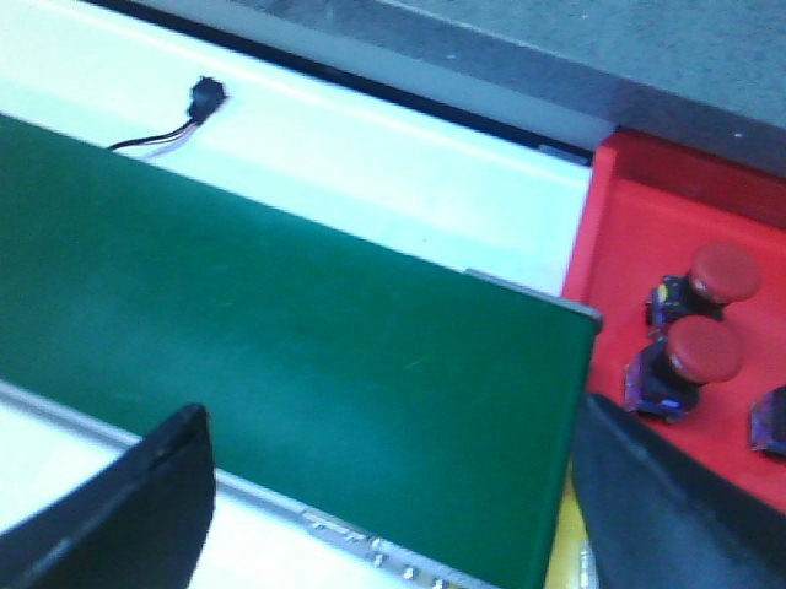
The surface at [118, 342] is 68 mm above the tabletop.
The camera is 360 mm above the tabletop.
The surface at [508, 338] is 66 mm above the tabletop.
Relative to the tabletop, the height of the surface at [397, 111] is 0 mm.
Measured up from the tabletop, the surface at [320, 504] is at 68 mm.
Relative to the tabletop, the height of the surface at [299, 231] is 68 mm.
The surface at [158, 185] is 69 mm above the tabletop.
